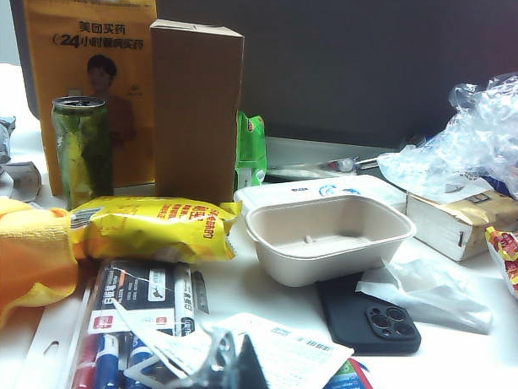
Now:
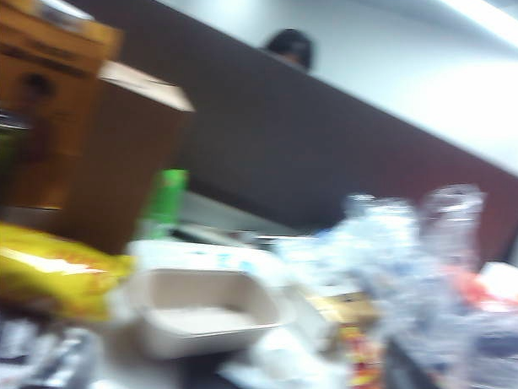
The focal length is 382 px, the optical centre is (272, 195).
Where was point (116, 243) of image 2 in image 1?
[217, 195]
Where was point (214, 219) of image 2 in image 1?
[304, 159]
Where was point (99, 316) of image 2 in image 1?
[223, 256]
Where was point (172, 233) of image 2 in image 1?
[267, 181]
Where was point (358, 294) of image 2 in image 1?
[488, 193]
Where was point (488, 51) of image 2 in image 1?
out of view
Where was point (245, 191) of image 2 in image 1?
[327, 121]
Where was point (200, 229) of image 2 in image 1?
[293, 170]
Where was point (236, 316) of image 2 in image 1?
[356, 240]
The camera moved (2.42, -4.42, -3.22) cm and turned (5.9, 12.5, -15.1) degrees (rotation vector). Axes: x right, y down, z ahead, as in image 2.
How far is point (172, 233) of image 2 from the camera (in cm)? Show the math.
Same point in image 1: (267, 181)
Lens distortion: small
Corrected for the turn = (267, 181) rotated by (-5.9, -12.5, 15.1) degrees = (182, 208)
Parallax in y = 208 − 233 = -25 px
Pixels from centre = 208 − 195 = 13 px
Depth = (focal length × move down − pixels from centre × move ahead) ÷ parallax = (382 × (-4.42) − 13 × (-3.22)) ÷ (-25) = (-1688.44 − (-41.86)) ÷ (-25) = -1646.58 ÷ (-25) = 65.9 cm
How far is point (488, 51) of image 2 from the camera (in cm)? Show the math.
Same point in image 1: out of view, so can't triangulate
Depth by eye ≈ 329.3 cm
